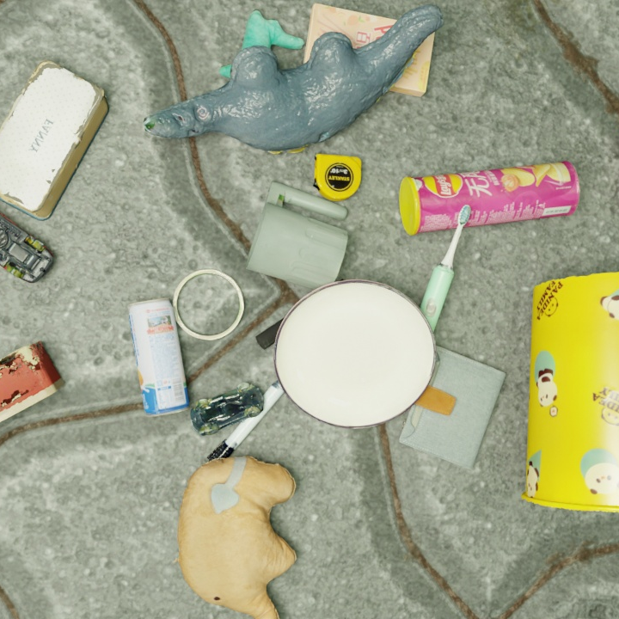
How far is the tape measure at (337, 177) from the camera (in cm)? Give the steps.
Opposite edges: (313, 176), (361, 176)
True size across the line of sight ~ 5.9 cm
Size in pixels = 361 - 313 = 48 px
Focal length ~ 790 px
Distance from the camera = focal length * true size / size in pixels = 790 * 5.9 / 48 = 97.1 cm
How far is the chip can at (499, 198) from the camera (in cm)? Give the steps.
Opposite edges: (399, 206), (579, 189)
True size across the line of sight ~ 22.3 cm
Size in pixels = sqrt((579 - 399)**2 + (206 - 189)**2) = 181 px
Distance from the camera = focal length * true size / size in pixels = 790 * 22.3 / 181 = 97.3 cm
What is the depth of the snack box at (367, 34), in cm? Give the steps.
Opposite edges: (306, 37), (430, 64)
True size across the line of sight ~ 15.9 cm
Size in pixels = sqrt((430 - 306)**2 + (64 - 37)**2) = 127 px
Distance from the camera = focal length * true size / size in pixels = 790 * 15.9 / 127 = 98.9 cm
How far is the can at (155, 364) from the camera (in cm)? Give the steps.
Opposite edges: (148, 300), (166, 413)
True size across the line of sight ~ 13.6 cm
Size in pixels = sqrt((166 - 148)**2 + (413 - 300)**2) = 114 px
Distance from the camera = focal length * true size / size in pixels = 790 * 13.6 / 114 = 94.2 cm
